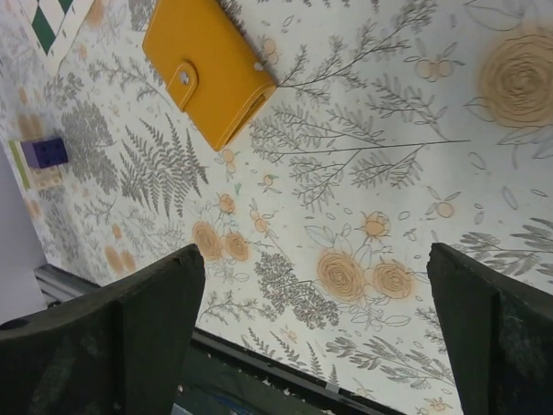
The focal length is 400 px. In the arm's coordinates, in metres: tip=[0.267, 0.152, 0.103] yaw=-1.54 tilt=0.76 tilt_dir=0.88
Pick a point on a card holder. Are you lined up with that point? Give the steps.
Card holder: at (200, 54)
Going straight down, the gripper lands at: (420, 176)
Offset right in the image ≈ -0.154 m
Offset up in the image ≈ 0.064 m
Image right, in the arm's axes = (cos(yaw), sin(yaw)) = (cos(-1.54), sin(-1.54)) = (0.031, -1.000)
Image up, in the arm's axes = (-sin(yaw), cos(yaw)) = (1.000, 0.031)
Move = offset right × image right + offset up × image up = -0.154 × (0.031, -1.000) + 0.064 × (1.000, 0.031) = (0.059, 0.156) m
Target = tip + move = (0.267, 0.152) + (0.059, 0.156) = (0.326, 0.308) m
Distance to move = √(0.059² + 0.156²) = 0.167 m
Lined up (within 0.02 m)? 0.167 ≥ 0.02, so no
